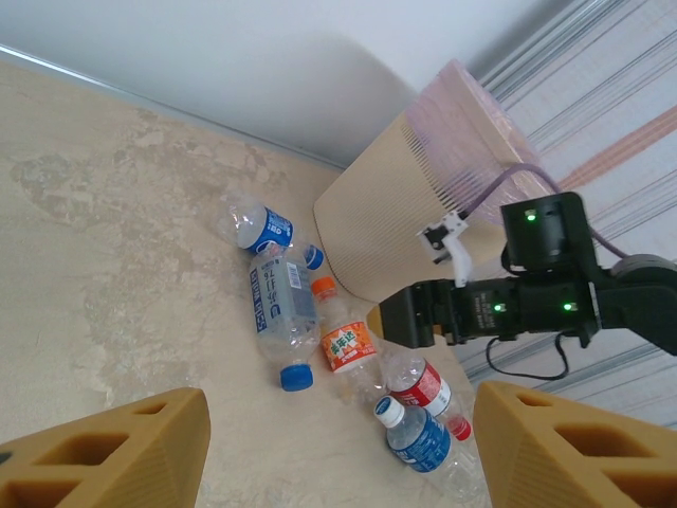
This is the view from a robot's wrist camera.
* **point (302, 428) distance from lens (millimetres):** 427
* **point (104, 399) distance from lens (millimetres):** 311
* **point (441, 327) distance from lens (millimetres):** 406
